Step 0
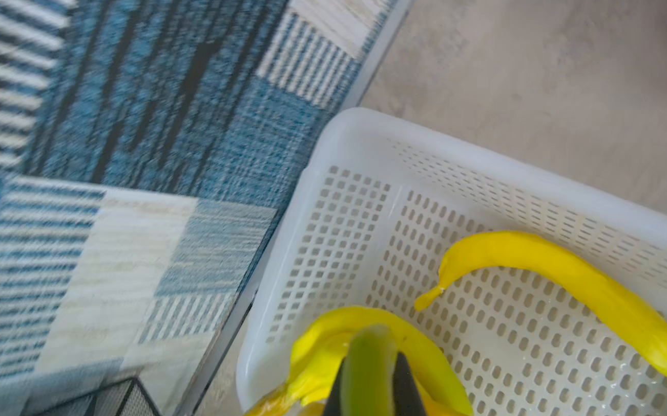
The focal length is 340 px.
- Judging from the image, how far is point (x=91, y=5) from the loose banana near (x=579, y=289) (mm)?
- 391 mm
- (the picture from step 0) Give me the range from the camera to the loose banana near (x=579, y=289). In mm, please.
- 227 mm
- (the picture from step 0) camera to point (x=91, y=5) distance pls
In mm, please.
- 257 mm
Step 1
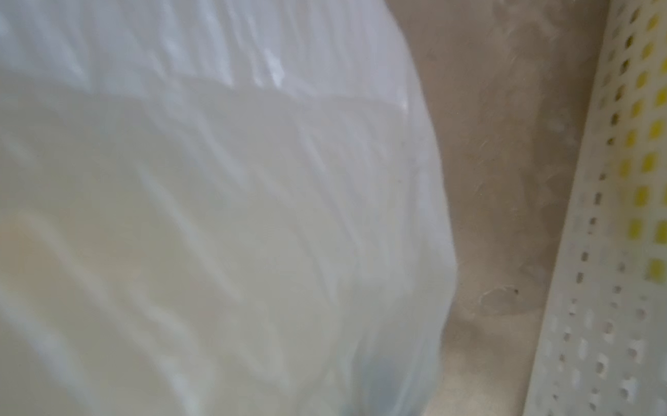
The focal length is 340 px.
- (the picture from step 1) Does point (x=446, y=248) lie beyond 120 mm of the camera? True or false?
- true
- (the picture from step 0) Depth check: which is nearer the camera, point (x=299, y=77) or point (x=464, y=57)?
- point (x=464, y=57)
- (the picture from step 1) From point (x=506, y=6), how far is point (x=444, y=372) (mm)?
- 179 mm
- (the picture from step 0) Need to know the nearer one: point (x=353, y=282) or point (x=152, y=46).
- point (x=152, y=46)
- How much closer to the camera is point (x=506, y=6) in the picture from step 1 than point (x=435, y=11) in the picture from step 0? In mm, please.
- 180 mm
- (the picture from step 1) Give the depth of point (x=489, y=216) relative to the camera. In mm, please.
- 170 mm
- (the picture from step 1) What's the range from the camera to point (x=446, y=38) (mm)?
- 166 mm
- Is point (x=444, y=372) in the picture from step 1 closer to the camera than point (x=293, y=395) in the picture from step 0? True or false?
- true
